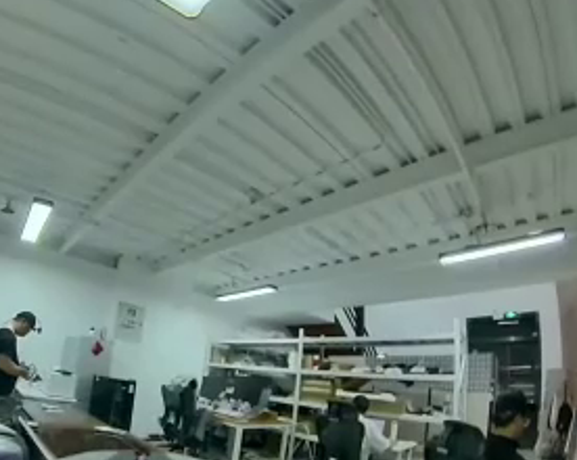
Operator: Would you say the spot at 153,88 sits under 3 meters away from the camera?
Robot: yep
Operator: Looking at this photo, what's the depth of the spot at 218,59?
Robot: 2.06 meters
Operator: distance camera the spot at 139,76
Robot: 2.00 meters
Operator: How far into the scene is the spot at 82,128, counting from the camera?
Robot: 2.22 meters
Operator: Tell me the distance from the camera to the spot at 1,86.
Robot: 1.61 meters
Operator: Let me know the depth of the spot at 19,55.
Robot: 1.50 meters
